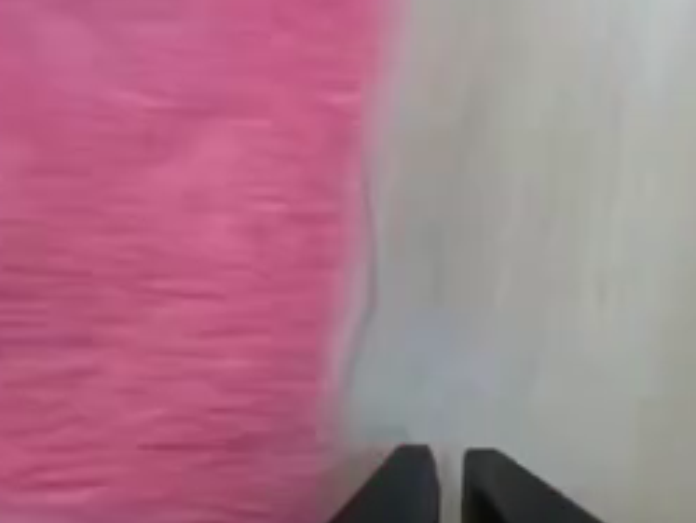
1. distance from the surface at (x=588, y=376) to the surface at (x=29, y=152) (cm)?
7.7cm.
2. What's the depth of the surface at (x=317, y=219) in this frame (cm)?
11.3cm.
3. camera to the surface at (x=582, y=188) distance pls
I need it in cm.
12.7cm.
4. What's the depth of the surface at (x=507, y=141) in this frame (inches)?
5.0in.
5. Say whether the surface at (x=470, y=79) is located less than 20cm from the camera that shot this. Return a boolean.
True
